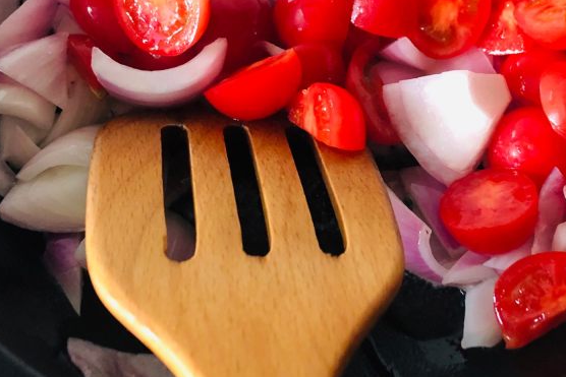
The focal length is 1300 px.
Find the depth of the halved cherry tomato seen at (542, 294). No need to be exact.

Around 0.34 m.

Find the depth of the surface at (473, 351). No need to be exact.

Around 0.35 m.

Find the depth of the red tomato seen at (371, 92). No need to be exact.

Around 0.38 m.

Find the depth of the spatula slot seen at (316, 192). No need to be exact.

Around 0.38 m.

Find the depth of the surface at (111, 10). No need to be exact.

Around 0.38 m.

